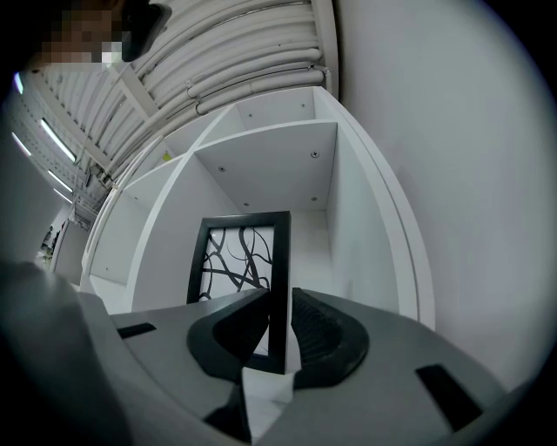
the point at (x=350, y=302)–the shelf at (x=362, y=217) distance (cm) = 8.6
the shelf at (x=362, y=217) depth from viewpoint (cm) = 12.2
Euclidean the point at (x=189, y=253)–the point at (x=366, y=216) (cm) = 26.2
